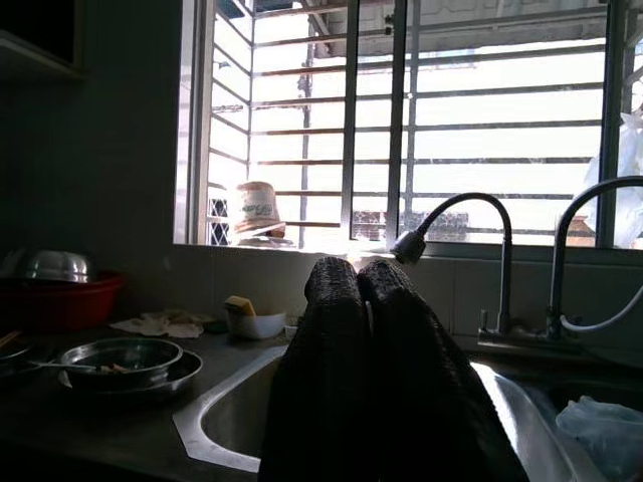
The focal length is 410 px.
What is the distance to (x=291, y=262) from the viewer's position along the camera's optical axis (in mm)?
927

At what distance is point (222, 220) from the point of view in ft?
4.06

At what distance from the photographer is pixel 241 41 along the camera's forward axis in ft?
4.40

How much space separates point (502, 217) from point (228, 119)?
2.986 feet

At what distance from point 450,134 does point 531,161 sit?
203mm

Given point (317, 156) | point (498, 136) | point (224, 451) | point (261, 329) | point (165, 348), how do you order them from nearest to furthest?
point (224, 451)
point (165, 348)
point (261, 329)
point (498, 136)
point (317, 156)

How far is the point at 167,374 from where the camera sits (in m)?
0.56

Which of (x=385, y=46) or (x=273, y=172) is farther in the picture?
(x=273, y=172)

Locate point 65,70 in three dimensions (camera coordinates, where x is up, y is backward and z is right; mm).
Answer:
(424, -1057, -656)

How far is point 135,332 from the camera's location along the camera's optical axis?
2.850 ft

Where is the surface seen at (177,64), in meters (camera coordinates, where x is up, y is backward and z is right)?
(0.426, -1.023, -0.357)

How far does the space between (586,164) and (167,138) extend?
1.01m

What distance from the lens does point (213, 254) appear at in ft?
3.23

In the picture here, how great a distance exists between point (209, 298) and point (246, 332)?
0.19m

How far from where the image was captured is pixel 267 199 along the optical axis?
126.2cm

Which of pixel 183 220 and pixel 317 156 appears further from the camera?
pixel 317 156

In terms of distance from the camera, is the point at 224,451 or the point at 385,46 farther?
the point at 385,46

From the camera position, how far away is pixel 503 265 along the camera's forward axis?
0.69 meters

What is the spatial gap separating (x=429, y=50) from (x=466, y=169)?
0.33 meters

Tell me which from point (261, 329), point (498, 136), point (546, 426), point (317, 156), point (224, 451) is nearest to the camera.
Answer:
point (224, 451)

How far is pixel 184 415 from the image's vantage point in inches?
19.59

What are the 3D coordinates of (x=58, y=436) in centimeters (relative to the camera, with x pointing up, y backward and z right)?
(-21.7, -44.0, -28.1)

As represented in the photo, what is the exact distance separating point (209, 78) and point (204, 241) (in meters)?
0.44
